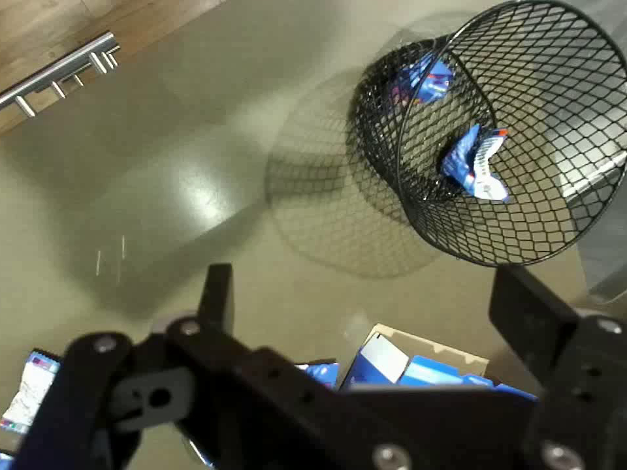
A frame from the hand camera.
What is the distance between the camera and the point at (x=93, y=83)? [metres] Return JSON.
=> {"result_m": 0.321}
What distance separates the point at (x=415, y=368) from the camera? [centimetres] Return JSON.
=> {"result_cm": 43.7}
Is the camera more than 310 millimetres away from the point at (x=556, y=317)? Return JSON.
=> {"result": false}
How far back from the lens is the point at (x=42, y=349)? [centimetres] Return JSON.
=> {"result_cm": 37.0}
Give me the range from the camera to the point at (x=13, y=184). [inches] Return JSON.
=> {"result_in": 12.7}
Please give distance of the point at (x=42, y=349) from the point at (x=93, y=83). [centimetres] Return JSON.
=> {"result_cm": 21.4}
